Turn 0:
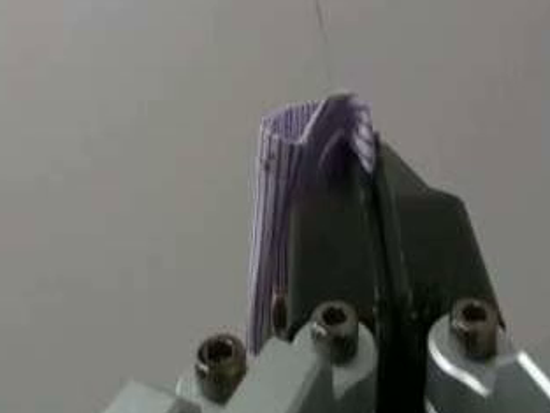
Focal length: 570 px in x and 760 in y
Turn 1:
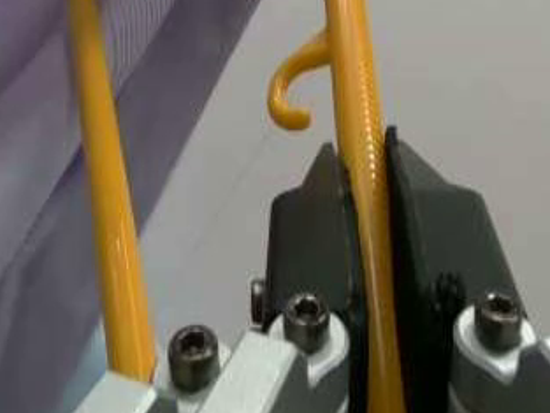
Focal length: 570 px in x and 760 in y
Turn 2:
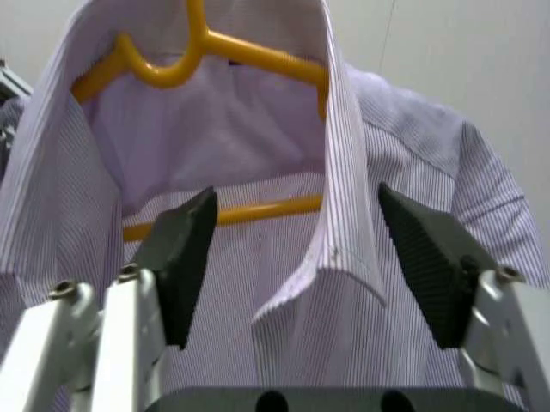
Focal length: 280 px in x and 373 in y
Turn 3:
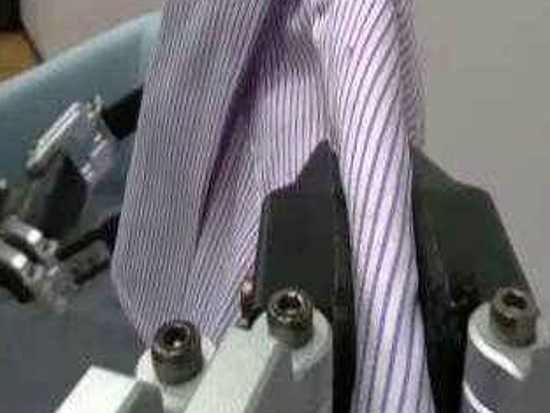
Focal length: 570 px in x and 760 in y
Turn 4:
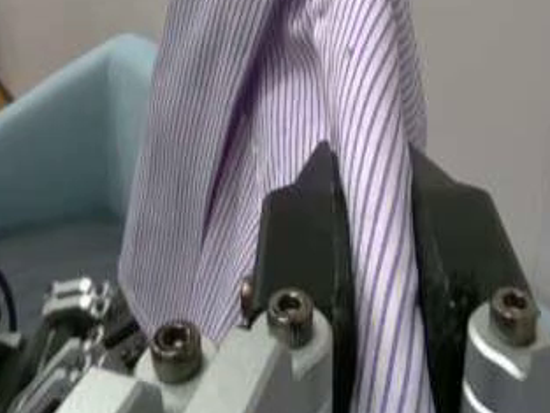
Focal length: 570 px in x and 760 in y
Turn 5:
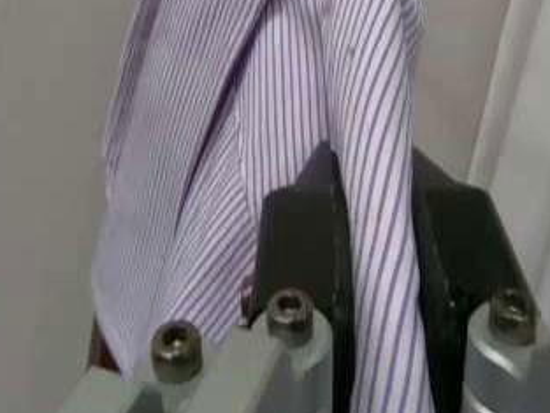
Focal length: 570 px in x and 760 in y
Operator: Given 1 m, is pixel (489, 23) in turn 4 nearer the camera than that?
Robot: Yes.
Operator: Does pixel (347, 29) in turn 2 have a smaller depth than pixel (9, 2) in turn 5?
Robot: No.
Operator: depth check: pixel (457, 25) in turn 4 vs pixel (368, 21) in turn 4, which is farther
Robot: pixel (457, 25) in turn 4
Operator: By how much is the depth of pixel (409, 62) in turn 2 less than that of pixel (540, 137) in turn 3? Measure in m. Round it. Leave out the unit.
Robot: 0.11
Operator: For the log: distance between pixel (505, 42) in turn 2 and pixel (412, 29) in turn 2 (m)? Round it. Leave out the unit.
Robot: 0.17
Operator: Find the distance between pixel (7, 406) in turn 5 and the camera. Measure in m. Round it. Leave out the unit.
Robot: 0.61
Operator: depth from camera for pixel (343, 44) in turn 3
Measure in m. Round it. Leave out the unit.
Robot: 0.14
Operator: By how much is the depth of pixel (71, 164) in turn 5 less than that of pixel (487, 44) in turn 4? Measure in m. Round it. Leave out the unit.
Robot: 0.17
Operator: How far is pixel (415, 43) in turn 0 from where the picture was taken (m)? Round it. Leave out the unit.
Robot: 0.58
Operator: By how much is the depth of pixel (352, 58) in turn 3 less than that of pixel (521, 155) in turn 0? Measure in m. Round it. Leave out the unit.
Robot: 0.40
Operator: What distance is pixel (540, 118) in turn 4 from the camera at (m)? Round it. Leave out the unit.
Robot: 0.69
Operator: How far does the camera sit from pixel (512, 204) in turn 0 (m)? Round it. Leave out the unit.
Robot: 0.54
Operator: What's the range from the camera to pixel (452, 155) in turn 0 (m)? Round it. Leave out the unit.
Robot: 0.57
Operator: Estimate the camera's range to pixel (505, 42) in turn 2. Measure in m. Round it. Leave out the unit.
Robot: 0.53
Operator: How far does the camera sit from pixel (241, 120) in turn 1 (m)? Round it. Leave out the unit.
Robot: 0.71
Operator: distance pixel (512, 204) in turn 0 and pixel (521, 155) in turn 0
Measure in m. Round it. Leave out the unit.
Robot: 0.04
